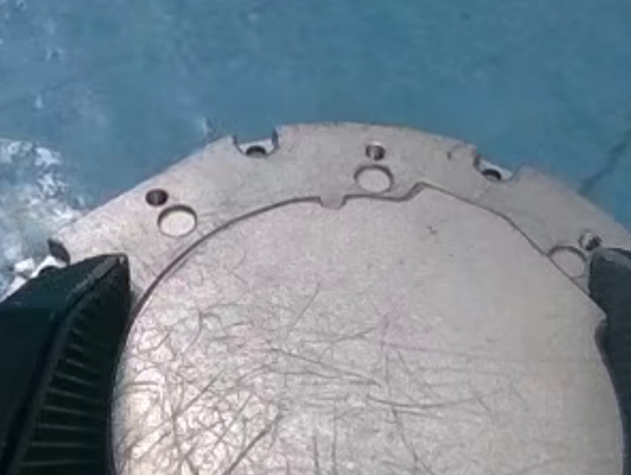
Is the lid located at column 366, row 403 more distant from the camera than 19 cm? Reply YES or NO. NO.
